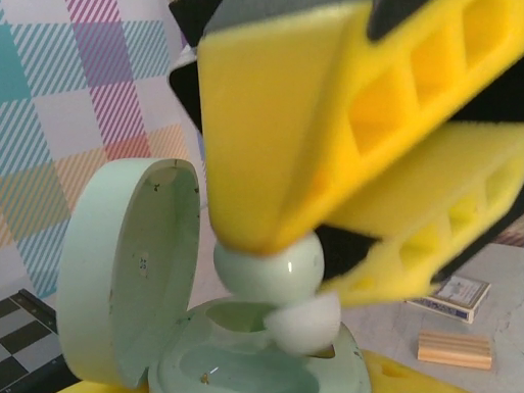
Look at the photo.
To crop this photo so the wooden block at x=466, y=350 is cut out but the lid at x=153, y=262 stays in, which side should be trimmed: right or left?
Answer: Right
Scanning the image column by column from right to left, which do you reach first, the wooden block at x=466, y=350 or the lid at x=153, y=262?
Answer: The wooden block
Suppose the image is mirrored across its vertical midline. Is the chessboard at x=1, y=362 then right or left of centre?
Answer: Right
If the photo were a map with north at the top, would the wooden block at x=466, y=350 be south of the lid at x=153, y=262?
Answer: Yes
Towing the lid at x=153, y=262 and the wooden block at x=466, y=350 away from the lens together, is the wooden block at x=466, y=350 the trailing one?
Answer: No
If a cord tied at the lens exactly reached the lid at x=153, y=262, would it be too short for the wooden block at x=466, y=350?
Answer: Yes
